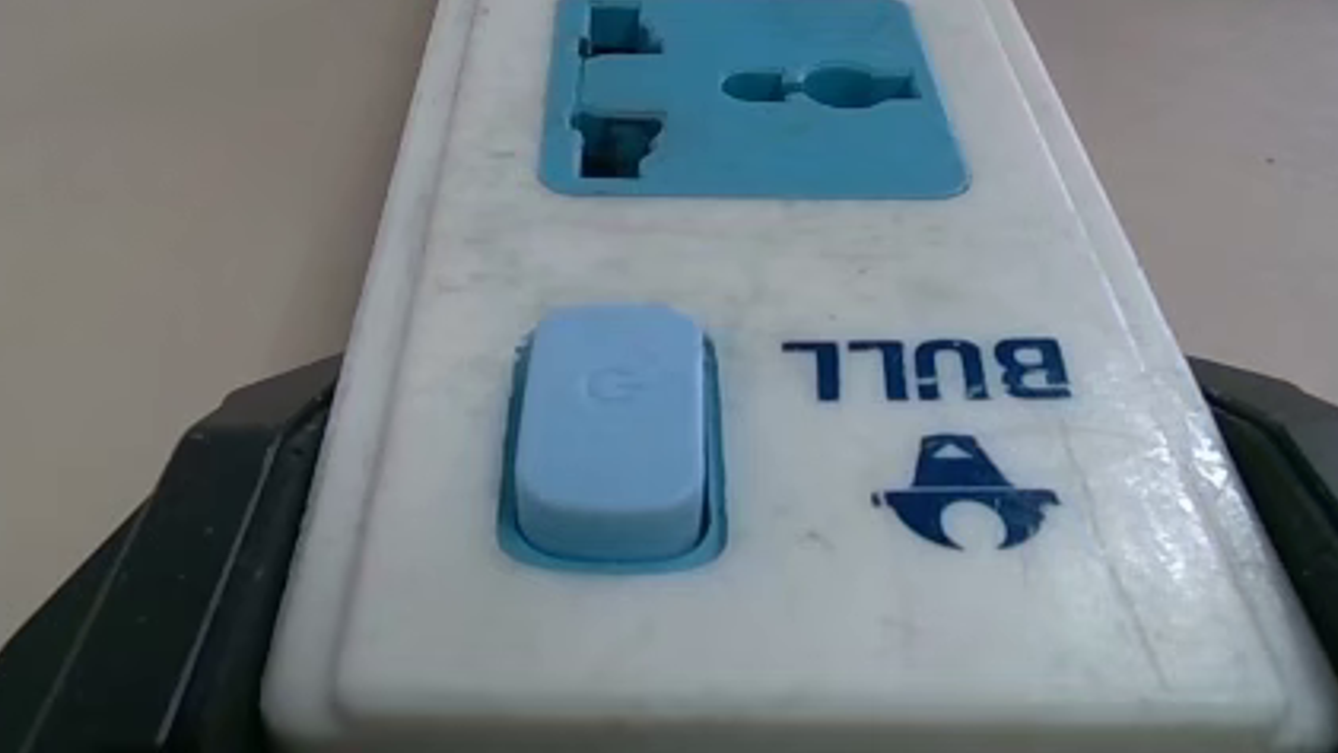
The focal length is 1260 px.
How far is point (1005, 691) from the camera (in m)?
0.06
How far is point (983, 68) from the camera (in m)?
0.11
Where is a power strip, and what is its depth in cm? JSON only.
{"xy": [761, 319], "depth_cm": 8.4}
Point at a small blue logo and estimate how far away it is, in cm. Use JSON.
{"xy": [951, 471], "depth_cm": 7.3}
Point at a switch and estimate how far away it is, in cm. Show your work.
Pixel: (611, 455)
Edges: (516, 436), (710, 436)
Apparent span = 710 - 516 = 194 px
Real span ≈ 1.1 cm
Depth = focal length × real span / apparent span = 1260 × 1.1 / 194 = 7.1 cm
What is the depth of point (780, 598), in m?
0.07
